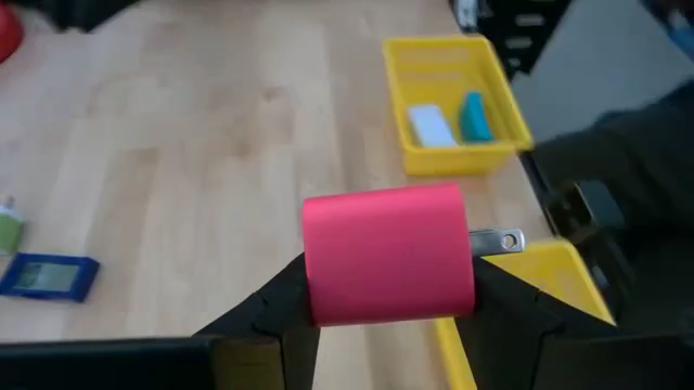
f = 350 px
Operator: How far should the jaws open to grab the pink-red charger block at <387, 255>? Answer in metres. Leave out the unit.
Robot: 0.039
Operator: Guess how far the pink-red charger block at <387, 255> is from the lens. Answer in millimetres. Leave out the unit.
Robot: 83
